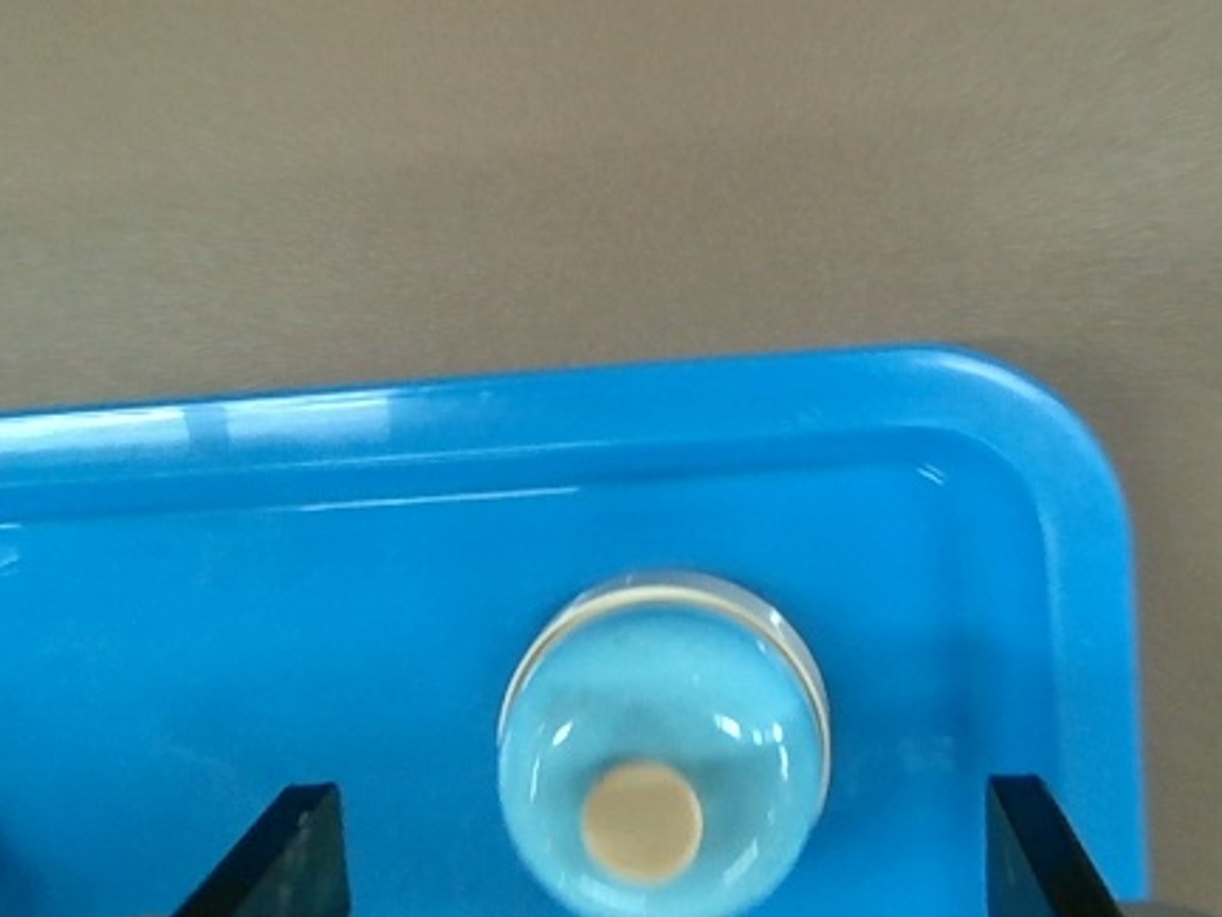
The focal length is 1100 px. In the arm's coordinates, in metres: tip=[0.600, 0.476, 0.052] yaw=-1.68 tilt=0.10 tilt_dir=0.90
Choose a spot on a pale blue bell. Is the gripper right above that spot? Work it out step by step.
Pale blue bell: at (664, 749)
Going straight down, the gripper lands at: (675, 770)
Error right in the image ≈ -0.002 m
Error up in the image ≈ 0.003 m
Image right, in the arm's axes = (cos(yaw), sin(yaw)) = (cos(-1.68), sin(-1.68)) = (-0.109, -0.994)
Image up, in the arm's axes = (-sin(yaw), cos(yaw)) = (0.994, -0.109)
Move = error right × image right + error up × image up = -0.002 × (-0.109, -0.994) + 0.003 × (0.994, -0.109) = (0.003, 0.002) m
Target = tip + move = (0.600, 0.476) + (0.003, 0.002) = (0.603, 0.478) m
Length of the move = √(0.003² + 0.002²) = 0.004 m
Lined up (within 0.02 m)? 0.004 < 0.02, so yes
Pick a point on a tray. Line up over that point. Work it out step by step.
Tray: at (1068, 537)
Going straight down, the gripper lands at: (675, 770)
Error right in the image ≈ 0.065 m
Error up in the image ≈ 0.035 m
Image right, in the arm's axes = (cos(yaw), sin(yaw)) = (cos(-1.68), sin(-1.68)) = (-0.109, -0.994)
Image up, in the arm's axes = (-sin(yaw), cos(yaw)) = (0.994, -0.109)
Move = error right × image right + error up × image up = 0.065 × (-0.109, -0.994) + 0.035 × (0.994, -0.109) = (0.028, -0.068) m
Target = tip + move = (0.600, 0.476) + (0.028, -0.068) = (0.628, 0.408) m
Length of the move = √(0.028² + (-0.068)²) = 0.074 m
Lined up already (within 0.02 m)? 0.074 ≥ 0.02, so no
